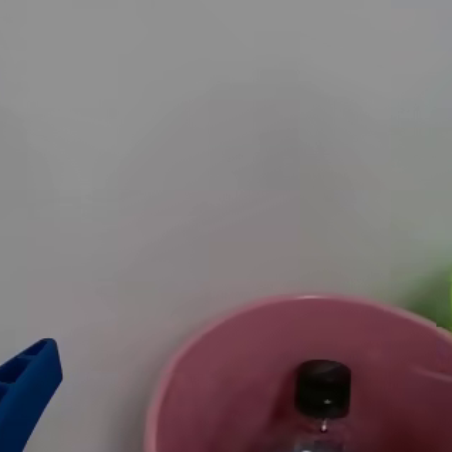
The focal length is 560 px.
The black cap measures 1 inch across.
